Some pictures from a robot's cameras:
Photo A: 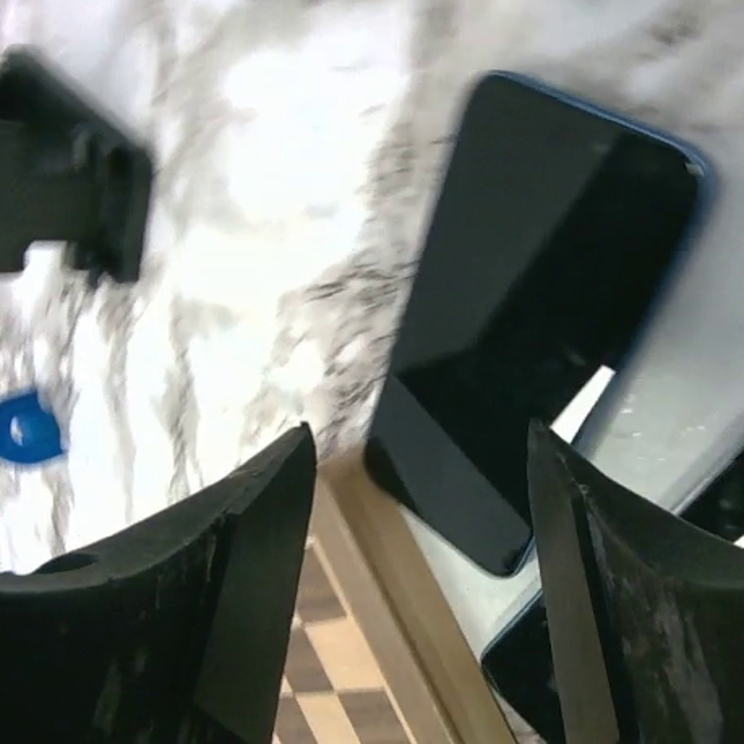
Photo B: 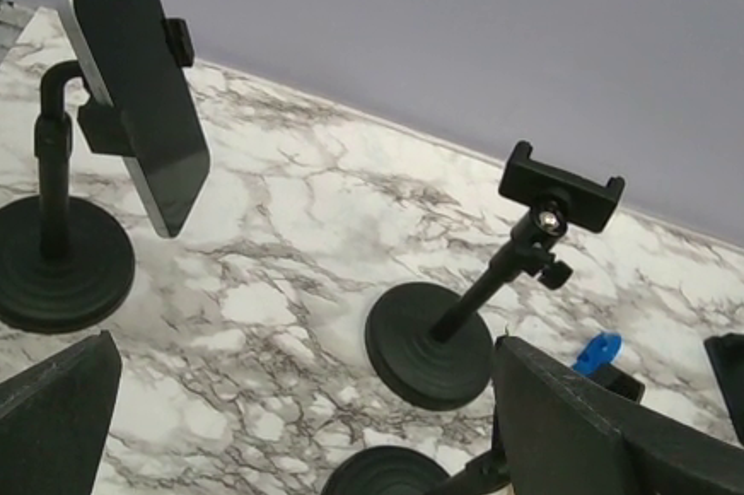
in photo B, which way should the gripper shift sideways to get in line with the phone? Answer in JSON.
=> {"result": "left"}
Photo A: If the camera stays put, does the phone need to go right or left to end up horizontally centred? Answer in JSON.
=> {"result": "left"}
